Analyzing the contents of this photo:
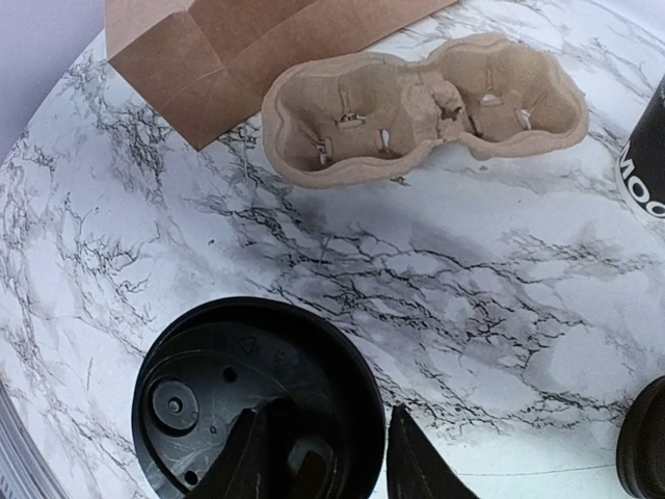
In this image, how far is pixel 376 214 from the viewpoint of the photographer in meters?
0.23

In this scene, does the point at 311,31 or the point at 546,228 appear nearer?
the point at 546,228

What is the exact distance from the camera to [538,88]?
20.8 centimetres

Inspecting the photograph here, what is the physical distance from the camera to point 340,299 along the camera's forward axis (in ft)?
0.72

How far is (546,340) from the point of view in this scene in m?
0.18

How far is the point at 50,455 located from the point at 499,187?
445mm

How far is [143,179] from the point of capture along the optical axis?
29.1cm

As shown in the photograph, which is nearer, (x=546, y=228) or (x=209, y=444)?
(x=209, y=444)

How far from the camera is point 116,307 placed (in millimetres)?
257

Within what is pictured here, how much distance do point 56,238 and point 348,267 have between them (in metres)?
0.30

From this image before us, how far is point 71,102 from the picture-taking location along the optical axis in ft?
1.24

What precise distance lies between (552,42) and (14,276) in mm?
614

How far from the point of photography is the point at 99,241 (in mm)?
282

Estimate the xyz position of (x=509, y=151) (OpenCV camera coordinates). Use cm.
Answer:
(10.5, -5.4, 17.9)

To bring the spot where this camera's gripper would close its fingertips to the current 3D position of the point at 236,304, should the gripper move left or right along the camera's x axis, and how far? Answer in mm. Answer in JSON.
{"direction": "left", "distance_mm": 29}

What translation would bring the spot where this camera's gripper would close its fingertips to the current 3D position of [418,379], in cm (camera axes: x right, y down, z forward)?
(5.4, 2.6, 10.2)

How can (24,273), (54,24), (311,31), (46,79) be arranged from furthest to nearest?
1. (46,79)
2. (54,24)
3. (24,273)
4. (311,31)

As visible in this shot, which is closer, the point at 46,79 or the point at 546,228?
the point at 546,228

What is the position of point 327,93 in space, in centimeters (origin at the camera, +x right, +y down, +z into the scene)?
(0.3, -10.9, 23.9)

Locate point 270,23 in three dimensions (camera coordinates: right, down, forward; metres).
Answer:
(-0.038, -0.160, 0.222)

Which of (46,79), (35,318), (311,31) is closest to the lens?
(311,31)

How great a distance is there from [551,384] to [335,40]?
0.29 m

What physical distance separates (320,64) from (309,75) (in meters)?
0.01

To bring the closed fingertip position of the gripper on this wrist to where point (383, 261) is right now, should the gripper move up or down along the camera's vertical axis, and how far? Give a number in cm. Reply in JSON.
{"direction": "up", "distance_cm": 4.3}

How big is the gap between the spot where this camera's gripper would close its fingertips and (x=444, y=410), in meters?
0.12

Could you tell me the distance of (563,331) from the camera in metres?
0.18

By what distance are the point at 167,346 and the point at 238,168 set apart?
19.0 centimetres
